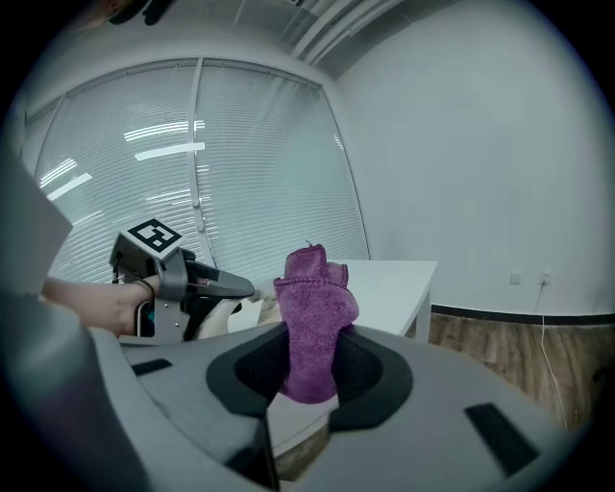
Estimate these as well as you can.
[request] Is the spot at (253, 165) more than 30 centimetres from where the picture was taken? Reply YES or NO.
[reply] YES
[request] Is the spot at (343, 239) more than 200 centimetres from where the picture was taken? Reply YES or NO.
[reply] NO
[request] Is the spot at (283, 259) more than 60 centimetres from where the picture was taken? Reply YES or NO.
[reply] YES
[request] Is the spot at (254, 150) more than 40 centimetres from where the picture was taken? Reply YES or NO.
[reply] YES
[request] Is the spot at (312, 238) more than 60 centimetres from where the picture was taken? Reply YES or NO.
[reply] YES
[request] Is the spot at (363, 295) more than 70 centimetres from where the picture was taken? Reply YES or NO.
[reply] NO
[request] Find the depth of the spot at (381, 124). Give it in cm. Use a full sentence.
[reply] The photo places the spot at (381, 124) at a depth of 88.3 centimetres.
